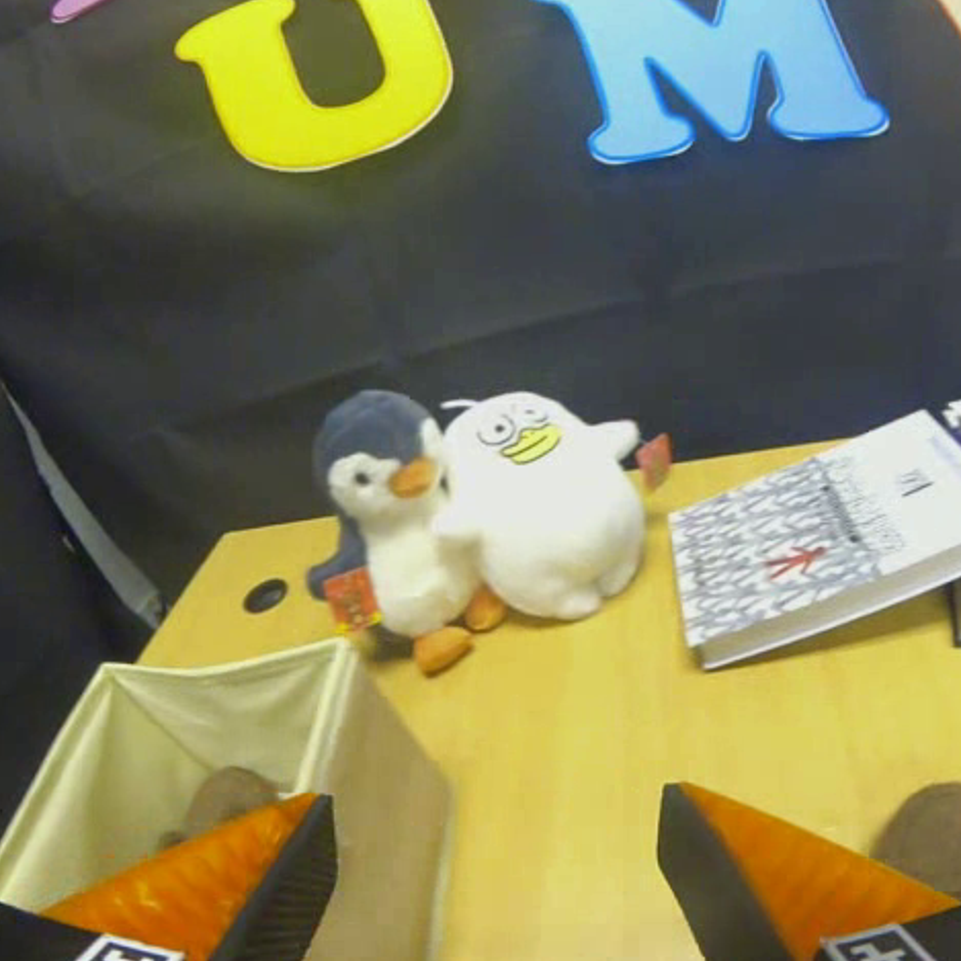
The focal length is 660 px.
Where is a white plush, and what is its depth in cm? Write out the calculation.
Position in the image: (544, 511)
Endpoints: (454, 495), (645, 519)
Size in pixels = √((645 - 454)² + (519 - 495)²) = 193 px
Real size ≈ 14.7 cm
Distance from the camera = focal length · real size / size in pixels = 660 · 14.7 / 193 = 50.3 cm
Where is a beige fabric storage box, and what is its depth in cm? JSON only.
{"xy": [287, 716], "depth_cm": 34.8}
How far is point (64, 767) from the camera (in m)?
0.293
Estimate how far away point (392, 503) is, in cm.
45.6
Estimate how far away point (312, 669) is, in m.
0.321
